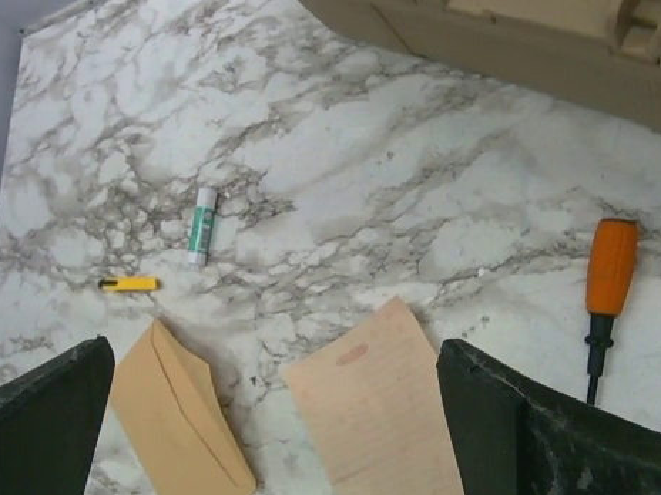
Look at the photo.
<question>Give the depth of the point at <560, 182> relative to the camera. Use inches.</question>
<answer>It's about 16.9 inches away.</answer>
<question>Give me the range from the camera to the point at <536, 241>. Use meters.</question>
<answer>0.429 meters.</answer>
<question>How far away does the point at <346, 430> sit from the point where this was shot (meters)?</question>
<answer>The depth is 0.473 meters.</answer>
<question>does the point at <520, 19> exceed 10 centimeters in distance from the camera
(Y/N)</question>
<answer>Y</answer>
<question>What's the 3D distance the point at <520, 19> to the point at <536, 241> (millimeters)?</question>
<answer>Somewhere around 198 millimeters.</answer>
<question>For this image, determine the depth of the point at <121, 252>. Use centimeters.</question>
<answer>Depth: 66.3 centimeters.</answer>
